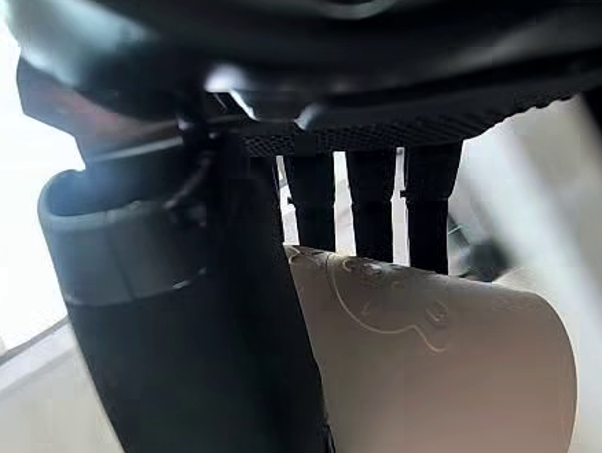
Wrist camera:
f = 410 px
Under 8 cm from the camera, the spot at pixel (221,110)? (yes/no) Yes.
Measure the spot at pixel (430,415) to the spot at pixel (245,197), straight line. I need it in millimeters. 66 mm.
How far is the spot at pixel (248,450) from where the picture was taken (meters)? 0.068 m.
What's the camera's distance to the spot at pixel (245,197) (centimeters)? 6.7 cm.
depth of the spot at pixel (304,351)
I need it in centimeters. 7.6 cm.
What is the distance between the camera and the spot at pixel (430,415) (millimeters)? 92 mm.
